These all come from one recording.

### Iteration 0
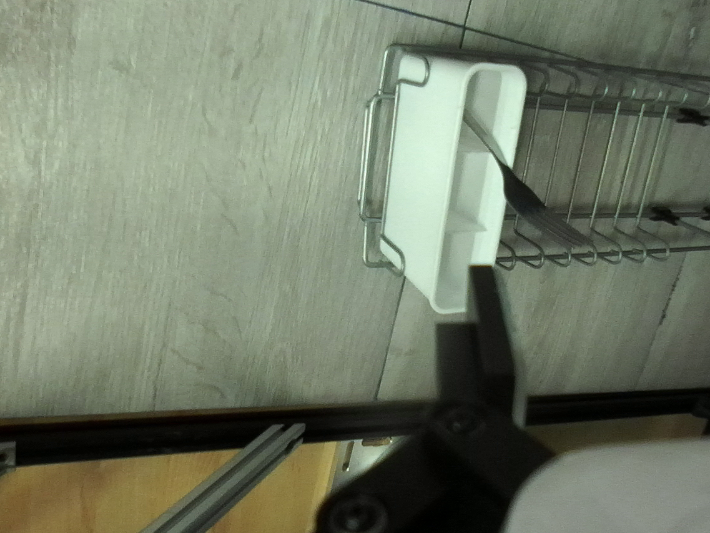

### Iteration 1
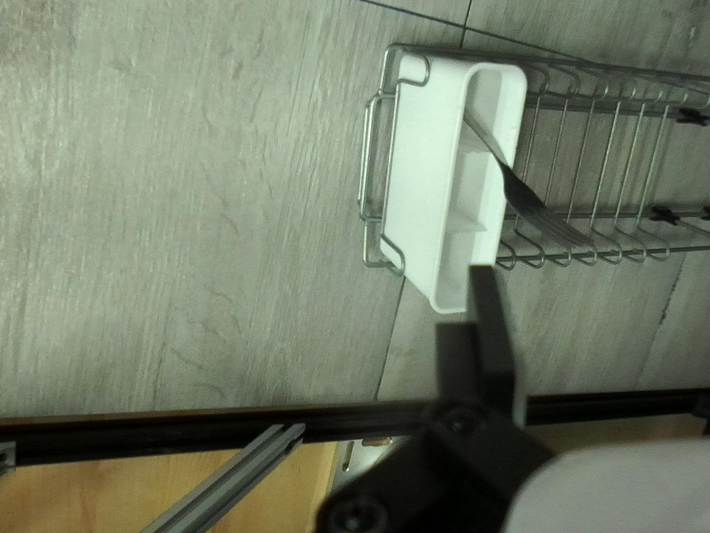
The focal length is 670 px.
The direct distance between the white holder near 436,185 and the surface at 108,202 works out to 20.5 cm.
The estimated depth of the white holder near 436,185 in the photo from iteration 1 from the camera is 40.7 cm.
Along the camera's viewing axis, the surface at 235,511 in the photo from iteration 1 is 56.8 cm out.
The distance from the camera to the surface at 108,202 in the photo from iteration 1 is 43.7 cm.
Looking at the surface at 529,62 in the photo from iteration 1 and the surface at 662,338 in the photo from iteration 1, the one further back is the surface at 662,338 in the photo from iteration 1.
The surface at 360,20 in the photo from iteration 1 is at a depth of 44.7 cm.
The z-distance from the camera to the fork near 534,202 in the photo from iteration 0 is 39.6 cm.
